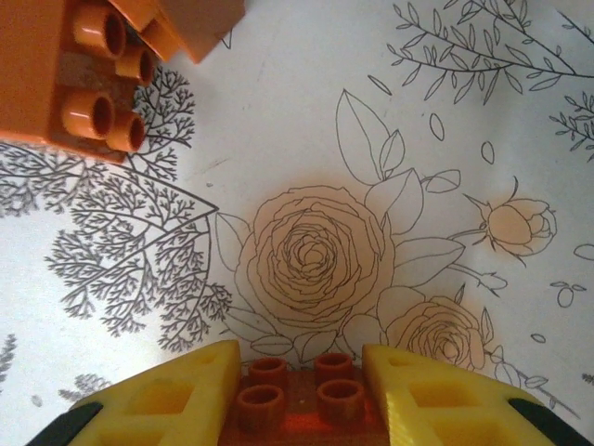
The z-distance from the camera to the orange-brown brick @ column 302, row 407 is 7.6 centimeters.
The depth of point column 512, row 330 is 9.9 centimeters.
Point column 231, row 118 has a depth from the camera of 9.5 centimeters.
